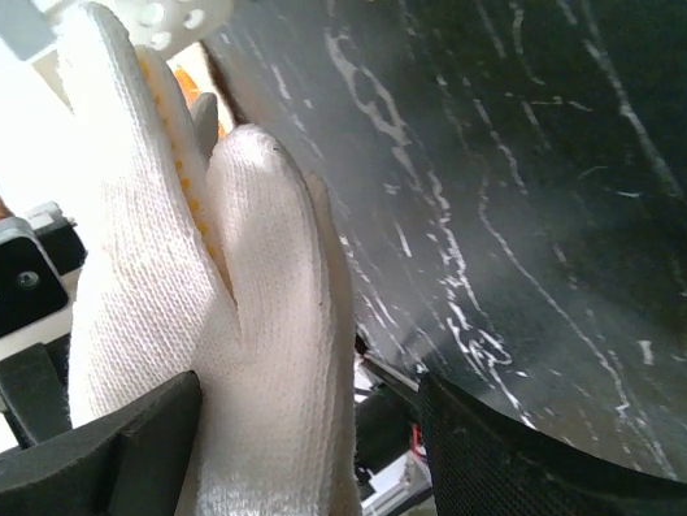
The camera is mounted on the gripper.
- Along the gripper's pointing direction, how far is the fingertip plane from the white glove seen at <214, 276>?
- About 0.018 metres.
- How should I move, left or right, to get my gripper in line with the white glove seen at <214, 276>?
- Left.
